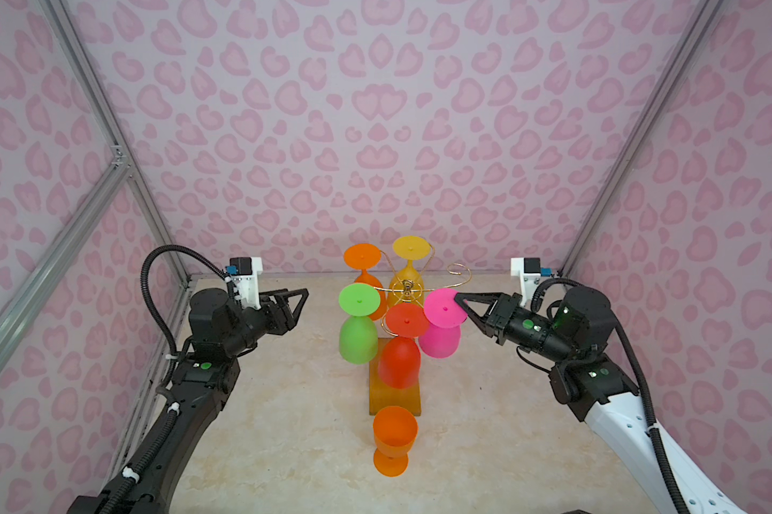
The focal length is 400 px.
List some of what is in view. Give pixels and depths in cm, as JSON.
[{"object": "green wine glass", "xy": [357, 331], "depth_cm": 77.1}]
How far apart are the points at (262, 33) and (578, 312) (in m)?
0.771
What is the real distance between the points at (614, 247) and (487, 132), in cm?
46.7
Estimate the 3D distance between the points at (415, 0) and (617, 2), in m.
0.375
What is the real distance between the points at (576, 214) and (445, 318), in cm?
69.0
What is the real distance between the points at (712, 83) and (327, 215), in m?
0.846
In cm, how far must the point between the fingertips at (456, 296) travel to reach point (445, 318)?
4.7
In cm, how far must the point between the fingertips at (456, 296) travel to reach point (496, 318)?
9.7
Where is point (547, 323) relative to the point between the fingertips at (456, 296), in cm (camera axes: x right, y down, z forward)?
12.0, 4.4, -8.0
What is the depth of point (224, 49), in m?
0.805
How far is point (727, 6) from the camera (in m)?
0.721
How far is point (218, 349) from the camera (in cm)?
60.8
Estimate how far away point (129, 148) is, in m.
0.938
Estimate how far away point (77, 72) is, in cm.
79.3
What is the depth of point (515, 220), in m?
1.125
